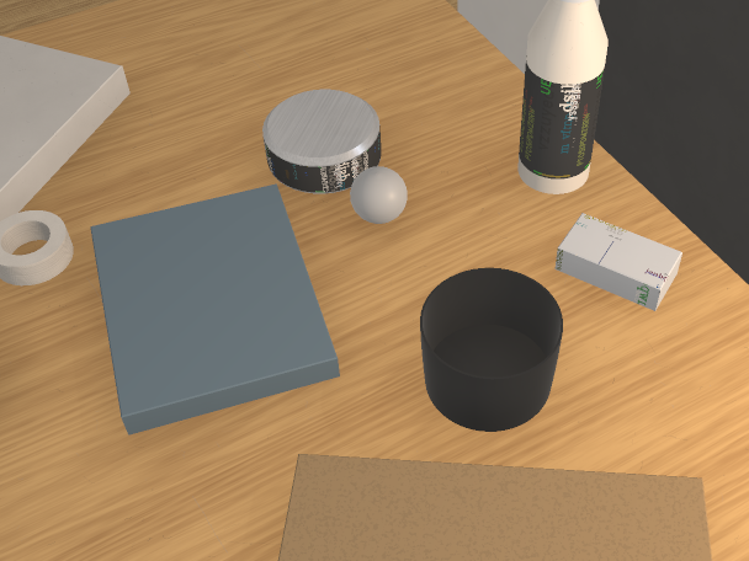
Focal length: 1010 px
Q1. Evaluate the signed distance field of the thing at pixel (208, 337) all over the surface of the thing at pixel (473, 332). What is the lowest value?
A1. 0.051 m

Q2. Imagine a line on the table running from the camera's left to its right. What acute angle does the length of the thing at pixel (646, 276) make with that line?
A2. 33 deg

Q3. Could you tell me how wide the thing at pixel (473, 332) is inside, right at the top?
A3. 0.080 m

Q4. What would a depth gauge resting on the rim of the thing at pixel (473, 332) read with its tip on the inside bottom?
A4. 0.050 m

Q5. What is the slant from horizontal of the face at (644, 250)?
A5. 0 deg

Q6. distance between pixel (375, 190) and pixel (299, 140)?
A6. 0.076 m

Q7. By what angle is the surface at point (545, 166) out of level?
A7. 90 deg

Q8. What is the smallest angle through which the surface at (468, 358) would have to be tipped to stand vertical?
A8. 90 deg

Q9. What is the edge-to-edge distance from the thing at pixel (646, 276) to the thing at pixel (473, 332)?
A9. 0.061 m

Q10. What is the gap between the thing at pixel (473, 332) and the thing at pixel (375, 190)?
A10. 0.099 m

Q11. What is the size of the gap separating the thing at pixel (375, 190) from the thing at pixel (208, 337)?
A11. 0.044 m

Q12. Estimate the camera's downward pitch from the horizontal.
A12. 49 deg

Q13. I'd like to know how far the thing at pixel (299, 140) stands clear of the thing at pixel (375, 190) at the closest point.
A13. 0.012 m

